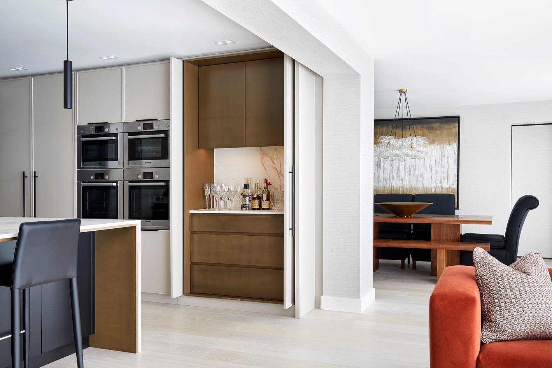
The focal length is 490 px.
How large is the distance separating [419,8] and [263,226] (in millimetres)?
2145

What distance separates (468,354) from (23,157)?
4.82 meters

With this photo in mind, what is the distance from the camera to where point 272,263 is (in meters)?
4.27

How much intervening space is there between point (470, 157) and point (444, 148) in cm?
39

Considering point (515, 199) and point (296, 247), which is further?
point (515, 199)

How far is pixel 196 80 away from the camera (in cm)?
467

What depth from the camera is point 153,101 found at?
4.57 m

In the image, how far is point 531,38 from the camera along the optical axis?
13.7ft

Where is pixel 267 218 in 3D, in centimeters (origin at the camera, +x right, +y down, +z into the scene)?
(-8, 30, 428)

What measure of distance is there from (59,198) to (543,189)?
6.51m

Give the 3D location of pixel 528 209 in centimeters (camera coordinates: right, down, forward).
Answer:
(274, 28, 527)

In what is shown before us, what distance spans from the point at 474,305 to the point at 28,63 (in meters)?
4.62

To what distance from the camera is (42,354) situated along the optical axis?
292 cm

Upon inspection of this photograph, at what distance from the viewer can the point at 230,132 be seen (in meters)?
4.55

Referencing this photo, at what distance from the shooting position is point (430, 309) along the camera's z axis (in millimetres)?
2049

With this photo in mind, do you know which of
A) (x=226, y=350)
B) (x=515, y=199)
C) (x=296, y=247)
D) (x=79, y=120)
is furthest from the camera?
(x=515, y=199)

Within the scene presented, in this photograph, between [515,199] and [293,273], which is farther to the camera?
[515,199]

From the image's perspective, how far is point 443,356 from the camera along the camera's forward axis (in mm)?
2014

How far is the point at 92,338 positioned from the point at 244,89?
2445 mm

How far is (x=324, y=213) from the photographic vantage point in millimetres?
4375

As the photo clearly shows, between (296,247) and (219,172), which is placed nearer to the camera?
(296,247)

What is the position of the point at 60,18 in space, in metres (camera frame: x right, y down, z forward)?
(-1.57, -1.20, 3.54)

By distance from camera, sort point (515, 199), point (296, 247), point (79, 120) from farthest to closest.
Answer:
point (515, 199) > point (79, 120) > point (296, 247)
